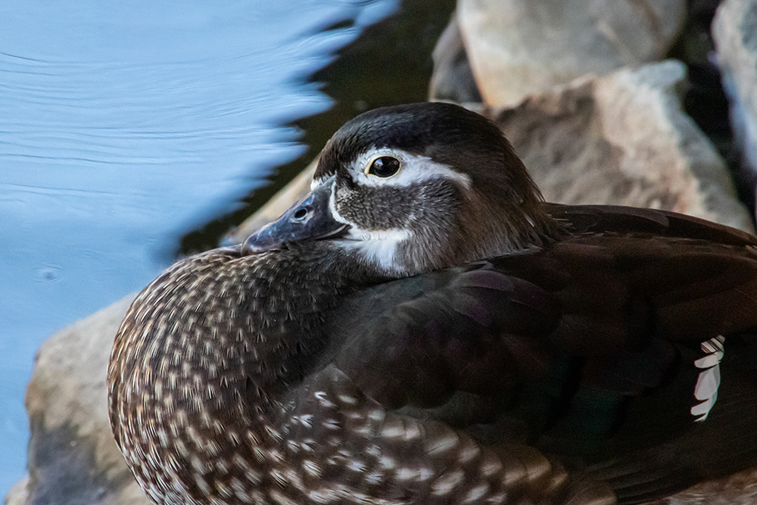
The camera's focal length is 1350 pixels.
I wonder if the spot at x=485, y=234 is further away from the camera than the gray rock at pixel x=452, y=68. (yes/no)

No

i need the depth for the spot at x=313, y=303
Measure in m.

0.344

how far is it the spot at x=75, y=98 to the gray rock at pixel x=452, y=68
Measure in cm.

16.8

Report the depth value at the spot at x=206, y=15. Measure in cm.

64.9

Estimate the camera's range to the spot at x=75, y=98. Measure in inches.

23.1

